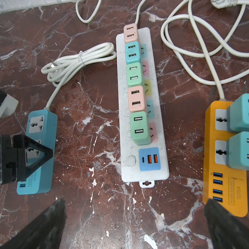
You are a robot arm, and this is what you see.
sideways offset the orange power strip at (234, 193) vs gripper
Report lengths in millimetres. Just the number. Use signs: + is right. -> 144
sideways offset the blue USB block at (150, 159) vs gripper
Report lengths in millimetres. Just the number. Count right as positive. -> 30
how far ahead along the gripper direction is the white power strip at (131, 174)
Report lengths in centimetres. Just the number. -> 11.2
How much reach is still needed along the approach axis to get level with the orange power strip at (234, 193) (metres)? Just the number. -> 0.072
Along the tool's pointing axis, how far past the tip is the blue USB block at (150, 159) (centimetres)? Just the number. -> 12.3
